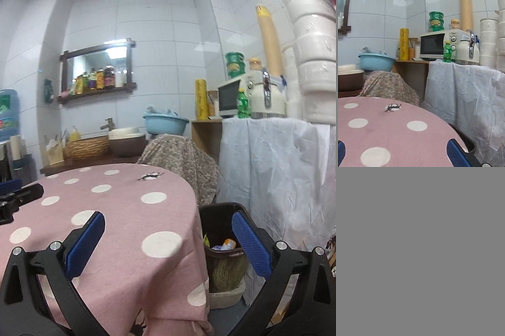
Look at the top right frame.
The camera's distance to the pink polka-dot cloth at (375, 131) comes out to 34.2 centimetres.
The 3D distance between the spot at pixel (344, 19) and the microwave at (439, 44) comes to 97.4 centimetres.
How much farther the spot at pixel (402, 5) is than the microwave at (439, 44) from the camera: 40.3 centimetres.
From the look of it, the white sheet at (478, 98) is 65.5 centimetres from the camera.
